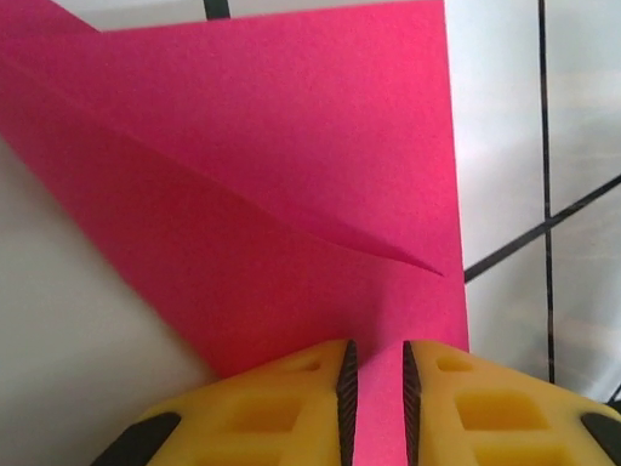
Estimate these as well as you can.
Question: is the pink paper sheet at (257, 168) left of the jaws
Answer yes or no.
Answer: yes

